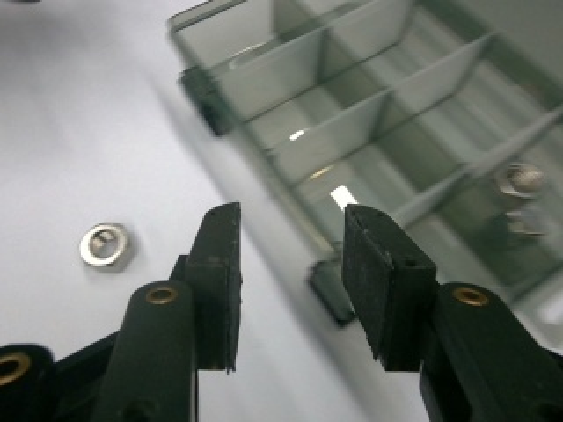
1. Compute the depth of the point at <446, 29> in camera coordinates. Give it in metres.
Around 0.209m.
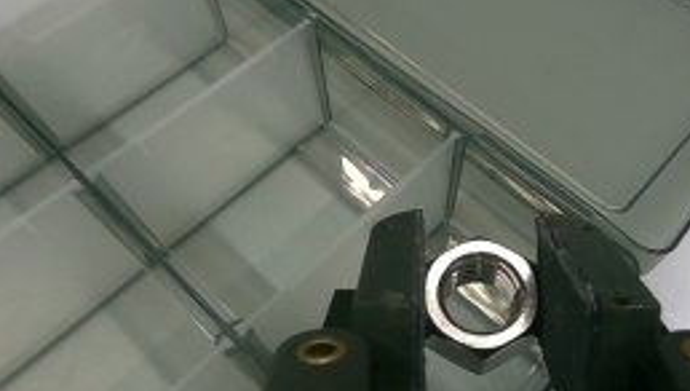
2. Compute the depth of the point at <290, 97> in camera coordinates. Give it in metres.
Around 0.160m.
